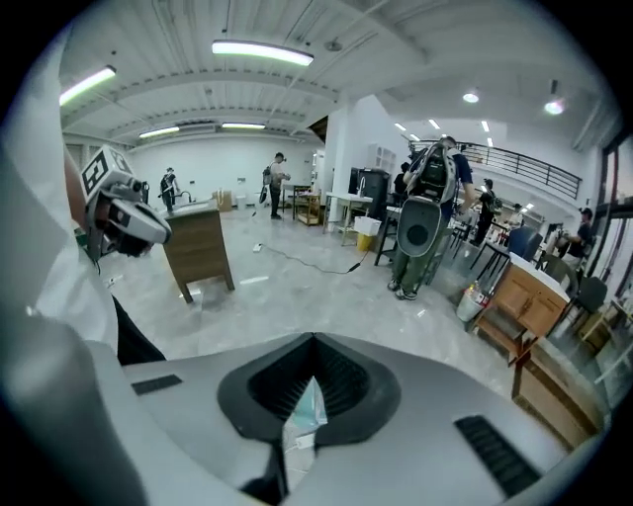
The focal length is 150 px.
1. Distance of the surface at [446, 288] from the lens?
Close to 1.40 metres.
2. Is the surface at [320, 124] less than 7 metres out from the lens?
Yes
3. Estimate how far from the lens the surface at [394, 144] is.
Maybe 3.58 metres.
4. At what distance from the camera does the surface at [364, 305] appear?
1.26 metres.
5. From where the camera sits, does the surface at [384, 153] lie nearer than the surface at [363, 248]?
No
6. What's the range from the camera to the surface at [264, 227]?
2.94 metres.
